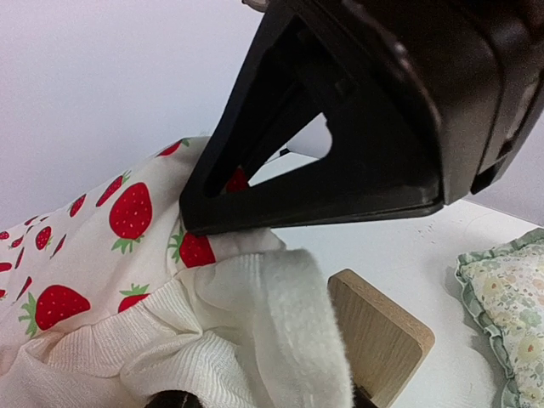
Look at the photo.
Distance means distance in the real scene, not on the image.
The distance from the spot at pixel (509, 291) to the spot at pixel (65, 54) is 68.5 cm.
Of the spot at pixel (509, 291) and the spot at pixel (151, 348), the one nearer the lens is the spot at pixel (151, 348).
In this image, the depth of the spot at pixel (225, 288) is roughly 8.6 cm.
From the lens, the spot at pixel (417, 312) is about 29.2 cm away.
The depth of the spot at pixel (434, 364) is 22.8 cm.
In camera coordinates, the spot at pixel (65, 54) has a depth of 34.7 cm.
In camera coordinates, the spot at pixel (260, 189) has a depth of 7.1 cm.
